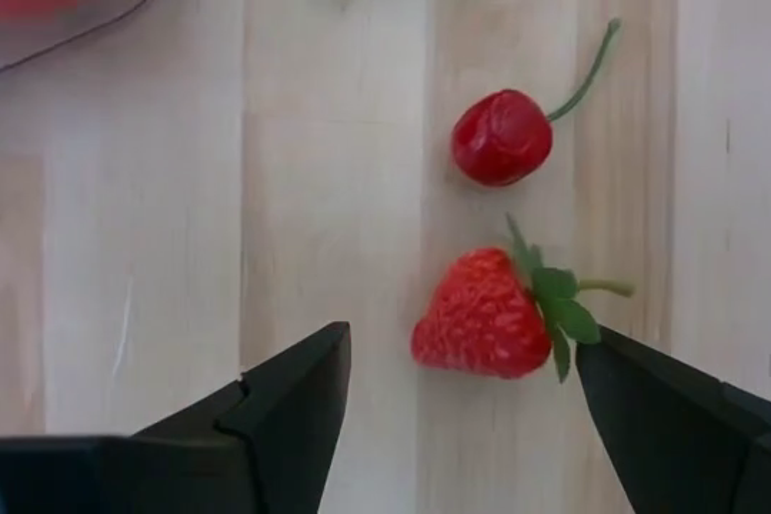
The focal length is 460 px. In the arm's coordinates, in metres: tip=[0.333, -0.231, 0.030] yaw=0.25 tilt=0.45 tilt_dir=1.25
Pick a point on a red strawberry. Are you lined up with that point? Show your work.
Red strawberry: at (480, 314)
Going straight down, the gripper lands at: (466, 342)
Offset right in the image: about 0.000 m
Offset up in the image: about 0.007 m
Image right, in the arm's axes = (cos(yaw), sin(yaw)) = (cos(0.25), sin(0.25)) = (0.969, 0.247)
Image up, in the arm's axes = (-sin(yaw), cos(yaw)) = (-0.247, 0.969)
Move = offset right * image right + offset up * image up = 0.000 * (0.969, 0.247) + 0.007 * (-0.247, 0.969) = (-0.002, 0.007) m
Target = tip + move = (0.333, -0.231) + (-0.002, 0.007) = (0.331, -0.224) m
Length of the move = sqrt((-0.002)^2 + 0.007^2) = 0.007 m
Lined up (within 0.02 m)? 0.007 < 0.02, so yes
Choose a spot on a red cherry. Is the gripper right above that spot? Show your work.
Red cherry: at (503, 139)
Going straight down, the gripper lands at: (466, 342)
Offset right in the image: about 0.008 m
Offset up in the image: about 0.047 m
Image right, in the arm's axes = (cos(yaw), sin(yaw)) = (cos(0.25), sin(0.25)) = (0.969, 0.247)
Image up, in the arm's axes = (-sin(yaw), cos(yaw)) = (-0.247, 0.969)
Move = offset right * image right + offset up * image up = 0.008 * (0.969, 0.247) + 0.047 * (-0.247, 0.969) = (-0.004, 0.048) m
Target = tip + move = (0.333, -0.231) + (-0.004, 0.048) = (0.329, -0.183) m
Length of the move = sqrt((-0.004)^2 + 0.048^2) = 0.048 m
Lined up (within 0.02 m)? 0.048 >= 0.02, so no
